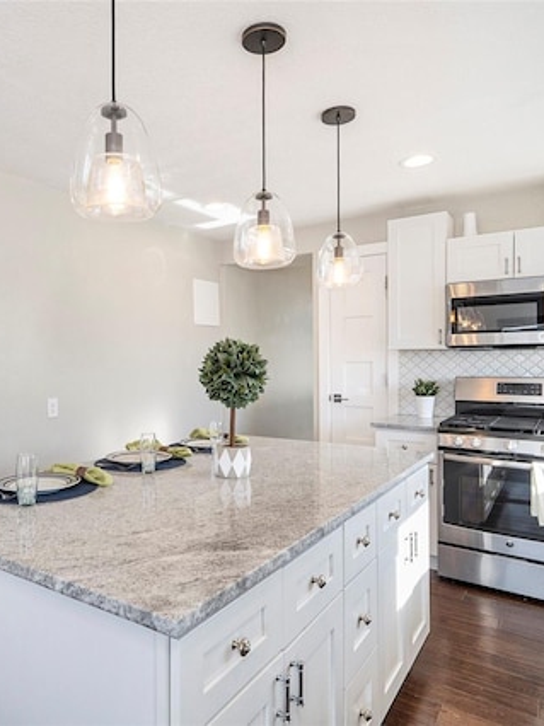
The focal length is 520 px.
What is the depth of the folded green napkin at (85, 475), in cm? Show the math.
Opposite edges: (53, 464), (112, 482)
Real size ≈ 21.4 cm
Size in the image = sqrt((112 - 53)^2 + (482 - 464)^2) = 62 px
Depth = focal length * real size / size in the image = 520 * 21.4 / 62 = 179.5 cm
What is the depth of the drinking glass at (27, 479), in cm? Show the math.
Opposite edges: (27, 453), (25, 506)
Real size ≈ 15.8 cm
Size in the image = sqrt((27 - 25)^2 + (506 - 453)^2) = 53 px
Depth = focal length * real size / size in the image = 520 * 15.8 / 53 = 155.0 cm
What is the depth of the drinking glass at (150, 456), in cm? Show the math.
Opposite edges: (148, 433), (148, 474)
Real size ≈ 15.8 cm
Size in the image = 474 - 433 = 41 px
Depth = focal length * real size / size in the image = 520 * 15.8 / 41 = 200.4 cm
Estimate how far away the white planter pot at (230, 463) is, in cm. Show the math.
Opposite edges: (214, 460), (252, 460)
Real size ≈ 13.7 cm
Size in the image = 252 - 214 = 38 px
Depth = focal length * real size / size in the image = 520 * 13.7 / 38 = 187.5 cm
